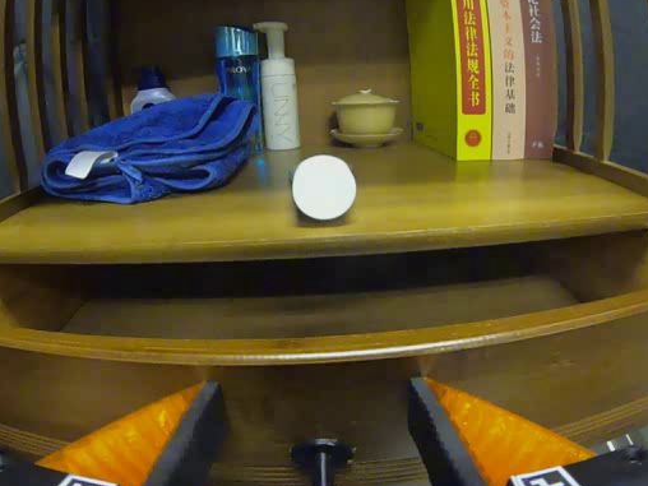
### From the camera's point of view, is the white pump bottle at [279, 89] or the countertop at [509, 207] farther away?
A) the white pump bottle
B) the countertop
A) the white pump bottle

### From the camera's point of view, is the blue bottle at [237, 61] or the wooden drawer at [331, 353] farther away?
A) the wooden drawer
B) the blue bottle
B) the blue bottle

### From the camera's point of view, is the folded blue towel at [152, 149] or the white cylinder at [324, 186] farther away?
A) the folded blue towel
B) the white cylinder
A) the folded blue towel

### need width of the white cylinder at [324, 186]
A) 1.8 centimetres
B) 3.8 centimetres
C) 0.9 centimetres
B) 3.8 centimetres

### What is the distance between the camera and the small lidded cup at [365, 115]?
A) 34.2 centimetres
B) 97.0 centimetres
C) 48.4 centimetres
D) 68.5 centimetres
C) 48.4 centimetres

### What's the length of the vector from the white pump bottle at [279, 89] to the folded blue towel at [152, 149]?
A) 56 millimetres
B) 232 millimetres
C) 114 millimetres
B) 232 millimetres

